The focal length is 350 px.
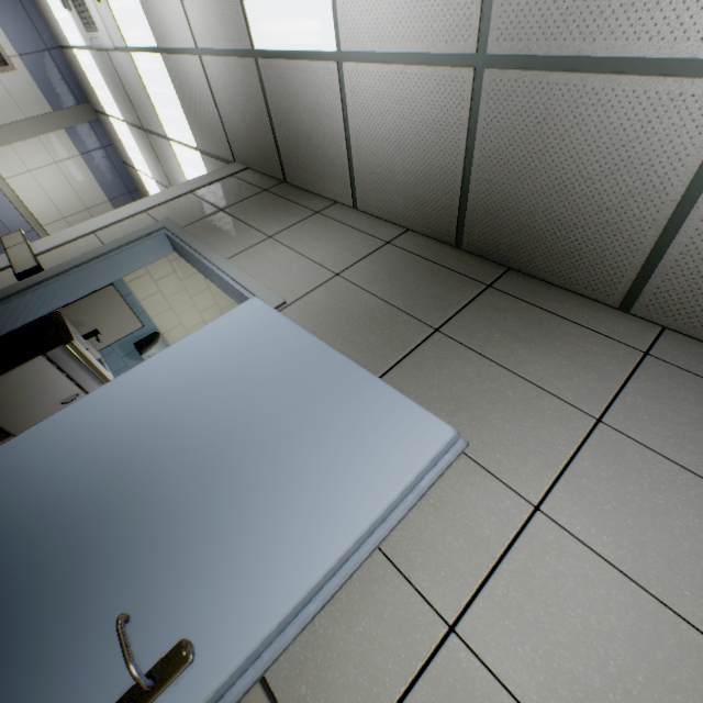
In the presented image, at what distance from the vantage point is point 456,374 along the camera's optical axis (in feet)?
5.49

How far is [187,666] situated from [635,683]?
116cm

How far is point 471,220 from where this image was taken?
215 centimetres

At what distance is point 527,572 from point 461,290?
1.44 m

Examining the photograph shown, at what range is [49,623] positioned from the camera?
1.01m

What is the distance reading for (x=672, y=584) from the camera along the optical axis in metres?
1.05

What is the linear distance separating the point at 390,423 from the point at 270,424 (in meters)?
0.47

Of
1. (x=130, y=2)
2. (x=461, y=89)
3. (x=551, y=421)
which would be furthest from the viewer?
(x=130, y=2)

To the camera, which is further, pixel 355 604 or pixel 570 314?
pixel 570 314

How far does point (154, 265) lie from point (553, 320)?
3782mm

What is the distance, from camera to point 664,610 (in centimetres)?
102

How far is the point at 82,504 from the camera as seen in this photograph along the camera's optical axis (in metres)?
1.28

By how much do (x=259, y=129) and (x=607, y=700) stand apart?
13.4 ft

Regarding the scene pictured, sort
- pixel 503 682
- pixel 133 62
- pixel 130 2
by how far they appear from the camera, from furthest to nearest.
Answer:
pixel 133 62 → pixel 130 2 → pixel 503 682

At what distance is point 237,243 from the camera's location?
9.11 feet

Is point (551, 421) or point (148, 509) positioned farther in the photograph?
point (551, 421)

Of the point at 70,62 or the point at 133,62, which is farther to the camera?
the point at 70,62

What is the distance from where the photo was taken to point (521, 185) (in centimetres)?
182

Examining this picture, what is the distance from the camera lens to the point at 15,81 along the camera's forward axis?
21.2 feet

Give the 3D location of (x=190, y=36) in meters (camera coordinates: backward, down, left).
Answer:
(-3.26, -2.92, 1.49)

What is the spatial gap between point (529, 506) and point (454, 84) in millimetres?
1982

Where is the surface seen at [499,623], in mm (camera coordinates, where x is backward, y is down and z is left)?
(-1040, 804, -437)

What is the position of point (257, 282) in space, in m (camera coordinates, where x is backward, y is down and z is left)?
(-2.33, -0.45, 0.62)
